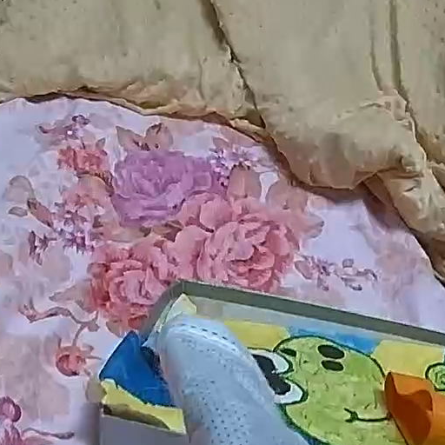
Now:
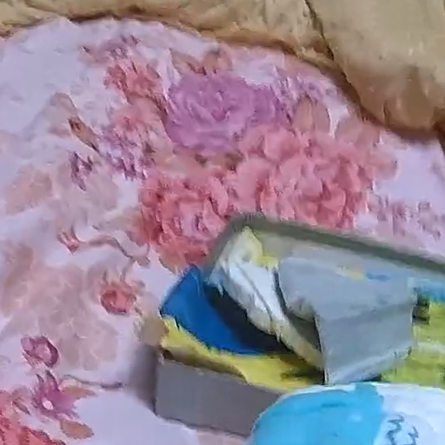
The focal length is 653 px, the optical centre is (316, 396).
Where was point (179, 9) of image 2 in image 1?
[124, 88]
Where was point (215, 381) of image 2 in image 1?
[146, 431]
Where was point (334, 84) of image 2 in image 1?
[265, 152]
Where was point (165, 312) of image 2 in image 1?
[104, 375]
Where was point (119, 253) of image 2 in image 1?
[71, 321]
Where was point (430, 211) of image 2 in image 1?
[353, 267]
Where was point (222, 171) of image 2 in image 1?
[162, 241]
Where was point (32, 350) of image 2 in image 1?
[0, 409]
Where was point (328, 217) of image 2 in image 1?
[257, 278]
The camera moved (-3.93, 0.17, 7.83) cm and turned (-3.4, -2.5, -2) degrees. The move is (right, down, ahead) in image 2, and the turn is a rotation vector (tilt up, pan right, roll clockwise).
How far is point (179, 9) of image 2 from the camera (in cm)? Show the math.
In image 1: (124, 88)
Lens distortion: too large to triangulate
Estimated depth ≈ 62.9 cm
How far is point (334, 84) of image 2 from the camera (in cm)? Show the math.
In image 1: (265, 152)
Lens distortion: too large to triangulate
Estimated depth ≈ 69.6 cm
